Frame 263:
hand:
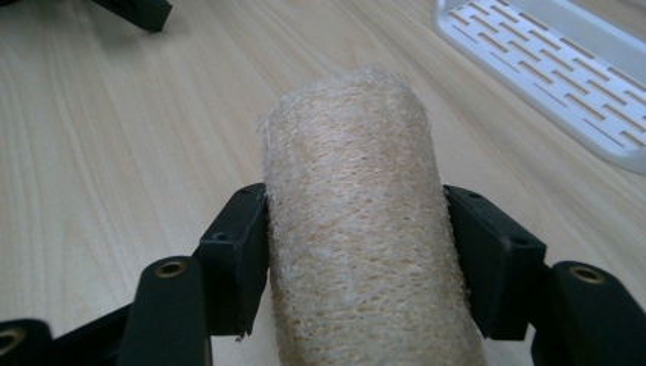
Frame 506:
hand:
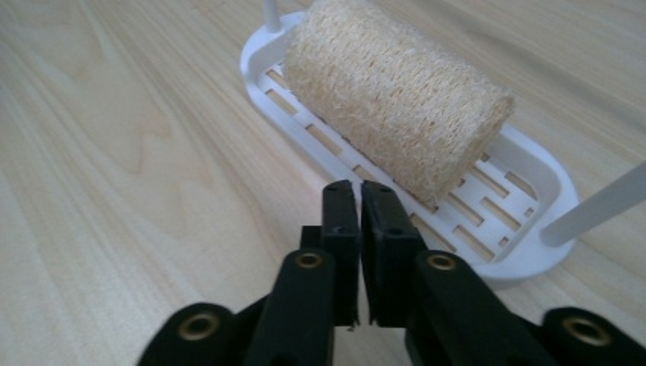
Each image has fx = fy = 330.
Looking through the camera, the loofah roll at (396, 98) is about eleven centimetres away.
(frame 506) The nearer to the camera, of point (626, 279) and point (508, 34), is point (626, 279).
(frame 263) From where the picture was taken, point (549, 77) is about eighteen centimetres away.
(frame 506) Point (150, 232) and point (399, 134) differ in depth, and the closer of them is point (399, 134).
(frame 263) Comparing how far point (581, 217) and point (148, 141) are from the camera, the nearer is point (581, 217).
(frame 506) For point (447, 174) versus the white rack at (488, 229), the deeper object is the white rack at (488, 229).
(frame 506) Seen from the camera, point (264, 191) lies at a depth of fourteen centimetres.
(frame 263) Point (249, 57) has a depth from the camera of twenty-one centimetres.
